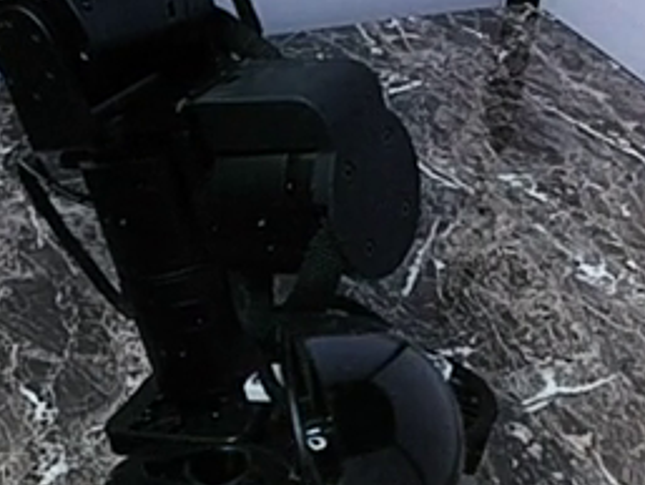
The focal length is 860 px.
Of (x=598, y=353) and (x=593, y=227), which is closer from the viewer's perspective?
(x=598, y=353)

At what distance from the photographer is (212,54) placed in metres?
0.313

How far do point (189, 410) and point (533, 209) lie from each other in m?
0.376

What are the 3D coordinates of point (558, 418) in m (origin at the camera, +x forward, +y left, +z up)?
(0.482, -0.138, -0.102)

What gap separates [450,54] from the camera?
0.826 metres

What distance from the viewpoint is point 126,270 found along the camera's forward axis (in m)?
0.320

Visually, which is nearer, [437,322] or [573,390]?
[573,390]

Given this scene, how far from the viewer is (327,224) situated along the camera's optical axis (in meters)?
0.259

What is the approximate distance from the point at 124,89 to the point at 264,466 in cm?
21.3

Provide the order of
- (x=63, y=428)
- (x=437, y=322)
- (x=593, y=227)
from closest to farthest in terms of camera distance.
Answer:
(x=63, y=428) → (x=437, y=322) → (x=593, y=227)

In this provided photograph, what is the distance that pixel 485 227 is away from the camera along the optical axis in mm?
614

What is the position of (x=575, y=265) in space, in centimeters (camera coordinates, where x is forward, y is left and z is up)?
(59.1, -17.9, -1.8)

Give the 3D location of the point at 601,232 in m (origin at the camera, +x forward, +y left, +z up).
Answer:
(0.622, -0.208, 0.005)

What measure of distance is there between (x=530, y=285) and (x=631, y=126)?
263 mm

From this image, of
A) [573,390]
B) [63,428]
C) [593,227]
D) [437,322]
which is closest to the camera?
[63,428]

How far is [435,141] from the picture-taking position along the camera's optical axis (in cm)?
70.0

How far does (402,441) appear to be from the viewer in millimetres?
94

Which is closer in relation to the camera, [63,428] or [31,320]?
[63,428]

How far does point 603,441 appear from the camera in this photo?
470mm

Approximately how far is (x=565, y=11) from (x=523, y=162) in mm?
355

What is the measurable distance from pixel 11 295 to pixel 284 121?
0.319 meters

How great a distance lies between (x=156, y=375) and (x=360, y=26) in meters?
0.609

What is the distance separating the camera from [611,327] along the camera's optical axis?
1.782 feet
